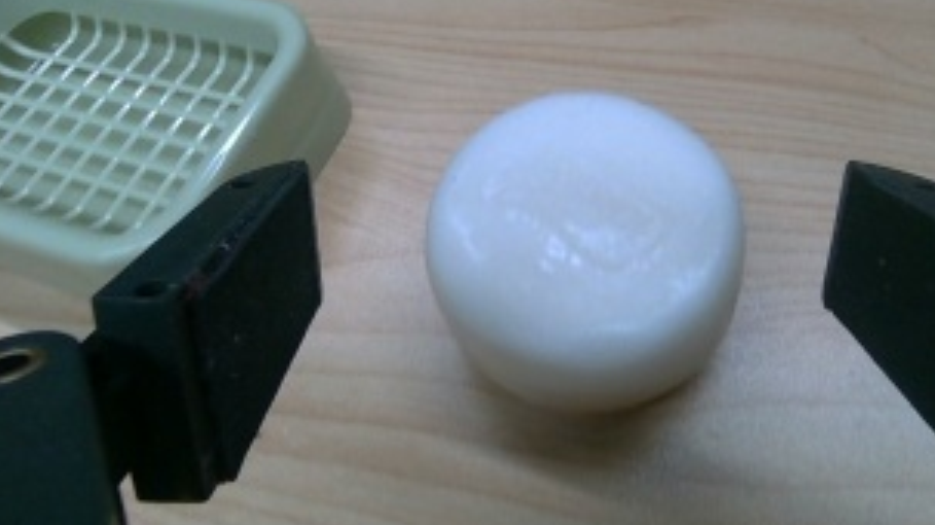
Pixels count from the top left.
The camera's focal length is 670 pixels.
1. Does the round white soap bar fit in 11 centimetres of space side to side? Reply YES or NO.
YES.
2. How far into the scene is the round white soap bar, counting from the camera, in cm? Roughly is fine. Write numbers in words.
Thirteen centimetres.
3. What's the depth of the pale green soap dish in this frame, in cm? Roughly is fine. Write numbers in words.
Nineteen centimetres.
